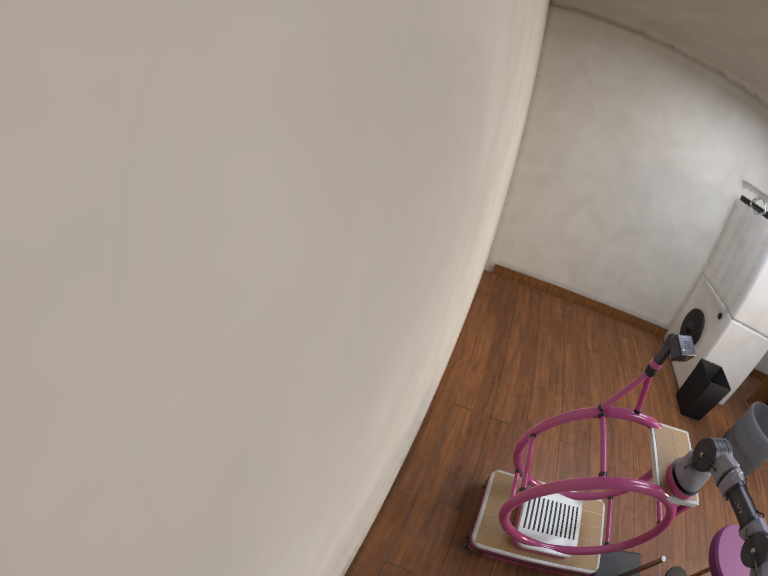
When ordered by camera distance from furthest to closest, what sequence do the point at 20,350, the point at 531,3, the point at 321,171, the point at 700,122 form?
the point at 700,122 > the point at 531,3 > the point at 321,171 > the point at 20,350

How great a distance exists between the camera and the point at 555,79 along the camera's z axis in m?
2.564

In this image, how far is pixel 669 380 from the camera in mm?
2652

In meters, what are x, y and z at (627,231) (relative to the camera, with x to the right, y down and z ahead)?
(2.532, -0.588, 2.955)

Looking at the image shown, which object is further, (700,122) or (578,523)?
(700,122)

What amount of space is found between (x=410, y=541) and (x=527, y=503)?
654 millimetres

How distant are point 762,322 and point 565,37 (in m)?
3.256

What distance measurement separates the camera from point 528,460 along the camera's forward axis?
1233 mm

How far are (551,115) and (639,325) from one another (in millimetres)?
2589

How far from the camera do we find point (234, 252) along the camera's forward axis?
0.262ft

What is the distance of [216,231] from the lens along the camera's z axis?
71 millimetres

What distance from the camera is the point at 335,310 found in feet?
0.507

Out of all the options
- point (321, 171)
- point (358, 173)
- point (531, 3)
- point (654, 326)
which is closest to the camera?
point (321, 171)

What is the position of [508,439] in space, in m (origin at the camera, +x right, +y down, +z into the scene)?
(0.850, 1.034, 2.106)

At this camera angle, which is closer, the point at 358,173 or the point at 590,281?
the point at 358,173

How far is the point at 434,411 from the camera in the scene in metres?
2.259

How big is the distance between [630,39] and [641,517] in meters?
3.920

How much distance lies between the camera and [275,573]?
202 millimetres

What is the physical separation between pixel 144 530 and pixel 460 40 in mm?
291

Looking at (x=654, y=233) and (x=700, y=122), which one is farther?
(x=654, y=233)

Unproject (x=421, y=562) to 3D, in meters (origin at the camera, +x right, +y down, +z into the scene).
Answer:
(0.196, 1.436, 1.408)

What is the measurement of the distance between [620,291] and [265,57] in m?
4.201

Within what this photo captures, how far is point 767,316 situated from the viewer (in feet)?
5.793
